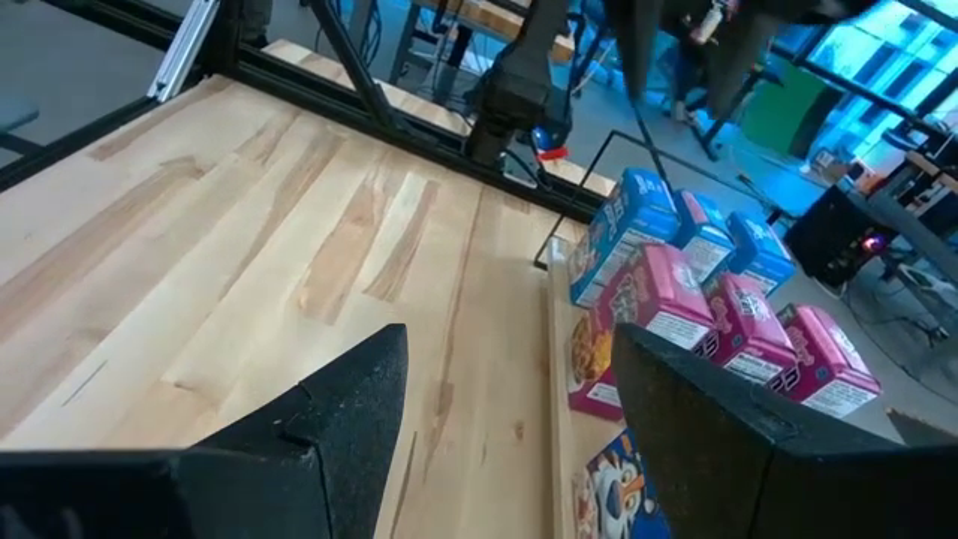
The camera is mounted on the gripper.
Operator: Lateral offset, tool tip to the pink Raisin Bran cereal box at (746,346)?
(1) right 6.5 in (2) left 6.5 in
Robot: 1
Operator: gripper pushed 16 in where it points... still short of the pink Raisin Bran cereal box at (746,346)?
(1) No (2) Yes
Robot: 1
Operator: Is 30 in more than the distance from the fingertips to the blue box at (759,261)?
(1) No (2) Yes
Robot: 2
